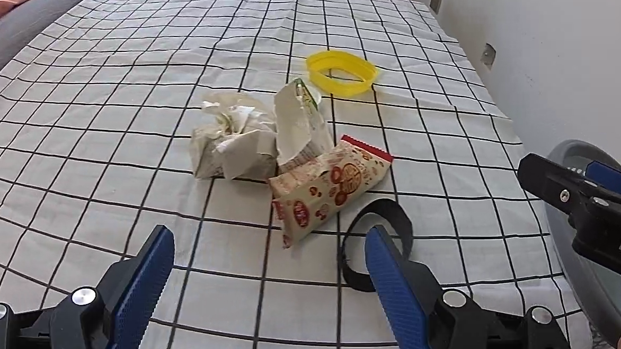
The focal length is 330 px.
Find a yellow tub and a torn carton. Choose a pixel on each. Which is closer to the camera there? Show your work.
Yellow tub: at (340, 71), depth ≈ 35.6 cm
Torn carton: at (300, 123), depth ≈ 22.9 cm
Comparison: 22.9 < 35.6
Answer: torn carton
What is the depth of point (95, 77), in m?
0.35
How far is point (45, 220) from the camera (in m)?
0.21
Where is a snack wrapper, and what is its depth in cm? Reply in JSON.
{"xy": [329, 189], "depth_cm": 20.5}
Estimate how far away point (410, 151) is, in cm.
27.2
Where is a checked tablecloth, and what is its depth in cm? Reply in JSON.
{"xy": [109, 134], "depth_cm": 27.6}
